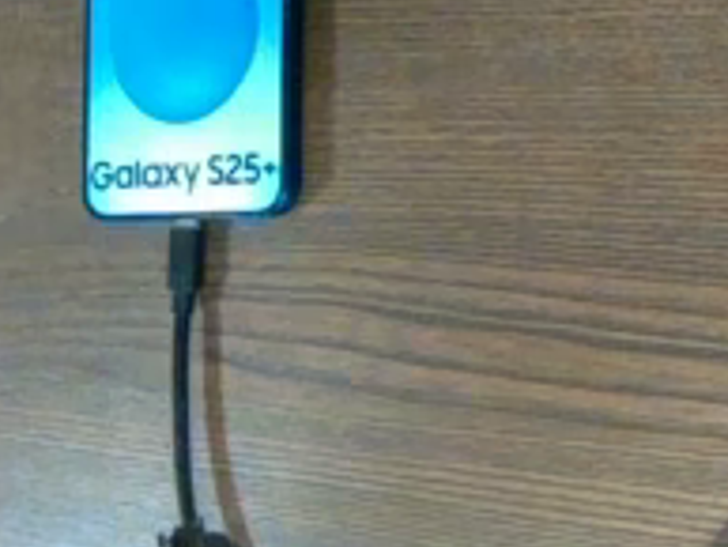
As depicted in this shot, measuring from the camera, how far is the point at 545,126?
1.034ft

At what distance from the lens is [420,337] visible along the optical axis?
335 mm

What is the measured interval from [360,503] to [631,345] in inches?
3.57

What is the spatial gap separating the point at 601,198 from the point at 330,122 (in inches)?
3.37

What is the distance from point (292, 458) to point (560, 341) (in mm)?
88

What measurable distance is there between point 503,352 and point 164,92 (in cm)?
12.9

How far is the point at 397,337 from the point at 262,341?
0.147ft

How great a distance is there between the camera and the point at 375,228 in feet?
1.124

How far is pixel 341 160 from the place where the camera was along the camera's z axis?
0.349 m

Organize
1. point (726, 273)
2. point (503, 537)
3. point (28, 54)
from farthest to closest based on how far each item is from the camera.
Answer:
point (28, 54)
point (503, 537)
point (726, 273)

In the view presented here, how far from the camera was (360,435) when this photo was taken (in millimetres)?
346

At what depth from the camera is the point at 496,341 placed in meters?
0.323

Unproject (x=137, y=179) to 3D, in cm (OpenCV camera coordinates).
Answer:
(-6.4, -2.8, 37.6)

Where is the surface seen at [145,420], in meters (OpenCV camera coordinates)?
(-0.062, 0.043, 0.386)

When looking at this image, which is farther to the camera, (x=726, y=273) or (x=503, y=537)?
(x=503, y=537)

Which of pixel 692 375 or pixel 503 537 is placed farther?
pixel 503 537

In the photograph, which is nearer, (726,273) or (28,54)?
(726,273)

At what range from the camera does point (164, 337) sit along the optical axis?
383 millimetres

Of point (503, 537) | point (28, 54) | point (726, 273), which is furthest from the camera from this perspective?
point (28, 54)

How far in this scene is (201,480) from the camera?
1.229 ft

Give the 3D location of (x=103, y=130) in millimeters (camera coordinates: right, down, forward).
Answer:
(-76, -44, 384)

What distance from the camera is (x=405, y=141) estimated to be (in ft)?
1.107

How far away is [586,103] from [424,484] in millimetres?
110
